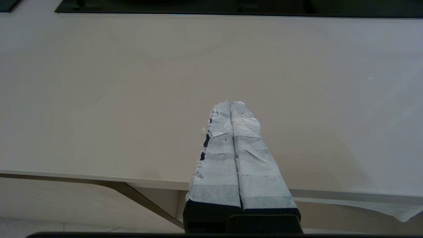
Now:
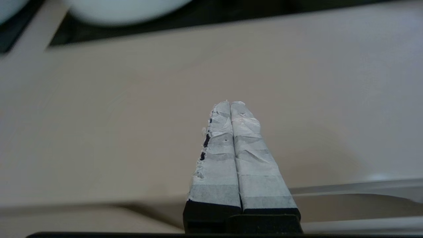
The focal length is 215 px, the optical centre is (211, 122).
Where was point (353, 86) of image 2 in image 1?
[360, 96]
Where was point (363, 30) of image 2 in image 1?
[377, 42]
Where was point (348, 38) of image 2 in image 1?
[361, 48]
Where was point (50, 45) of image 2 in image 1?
[55, 12]
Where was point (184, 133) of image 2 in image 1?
[184, 119]
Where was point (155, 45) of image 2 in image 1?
[164, 27]
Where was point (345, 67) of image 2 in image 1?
[354, 76]
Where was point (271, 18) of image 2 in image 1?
[286, 16]
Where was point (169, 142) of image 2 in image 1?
[166, 126]
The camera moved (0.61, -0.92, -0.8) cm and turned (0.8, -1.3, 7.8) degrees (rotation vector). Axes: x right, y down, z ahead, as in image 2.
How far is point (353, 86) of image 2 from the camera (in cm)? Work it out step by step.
Match in image 1: (360, 96)
Lens distortion: small
Corrected for the turn = (360, 96) rotated by (-0.8, 1.3, -7.8) degrees = (362, 78)
Parallax in x = 362 − 353 = 9 px, too small to triangulate
Depth by eye ≈ 27.5 cm
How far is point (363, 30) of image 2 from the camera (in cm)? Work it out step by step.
Match in image 1: (377, 42)
Lens distortion: small
Corrected for the turn = (377, 42) rotated by (-0.8, 1.3, -7.8) degrees = (371, 22)
Parallax in x = 371 − 363 = 8 px, too small to triangulate
Depth by eye ≈ 32.9 cm
